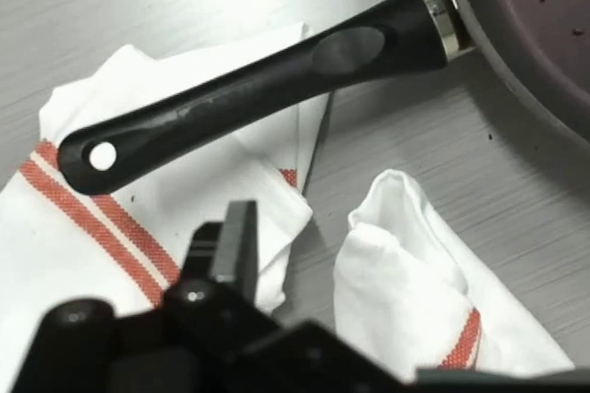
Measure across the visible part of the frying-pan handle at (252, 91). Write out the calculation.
Actual size ≈ 19.4 cm
Opposite edges: (59, 165), (458, 14)
Apparent size = sqrt((458 - 59)^2 + (165 - 14)^2) = 427 px
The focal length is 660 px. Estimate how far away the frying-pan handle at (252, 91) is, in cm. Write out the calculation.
Distance from the camera = focal length * actual size / apparent size = 660 * 19.4 / 427 = 30.0 cm
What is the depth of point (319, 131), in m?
0.35
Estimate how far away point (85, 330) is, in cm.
10.5
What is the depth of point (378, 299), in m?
0.30
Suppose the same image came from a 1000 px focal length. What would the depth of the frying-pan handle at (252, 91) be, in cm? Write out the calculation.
Distance from the camera = focal length * actual size / apparent size = 1000 * 19.4 / 427 = 45.4 cm
